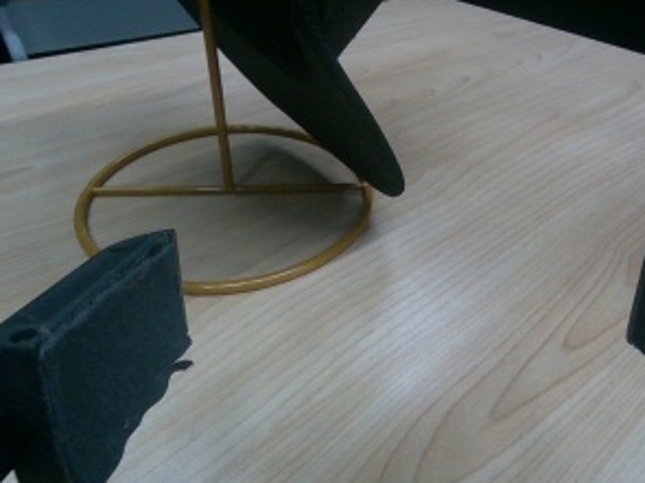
Which is the more faraway one, the point at <186, 64> or the point at <3, 40>?
A) the point at <3, 40> B) the point at <186, 64>
A
Determine whether the point at <486, 442> or the point at <250, 291> is closer to the camera.
A) the point at <486, 442> B) the point at <250, 291>
A
depth from camera for the point at <547, 221>
A) 4.8 in B) 9.9 in C) 20.4 in
B
Okay, how far behind the point at <549, 414> does the point at <298, 291> sit?
A) 3.6 in B) 1.9 in
B
